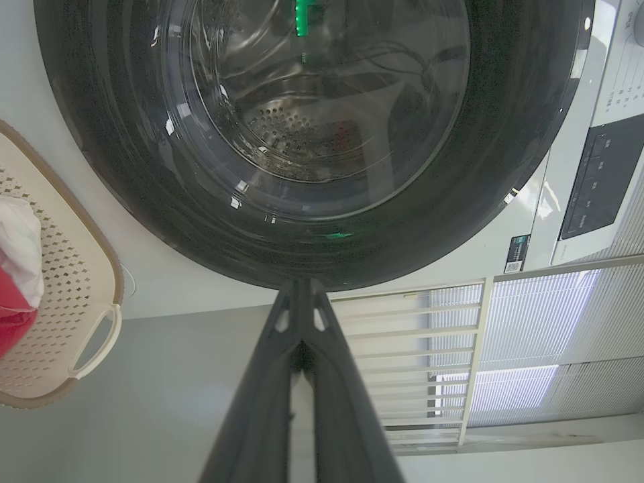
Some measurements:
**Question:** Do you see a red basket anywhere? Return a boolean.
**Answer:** False

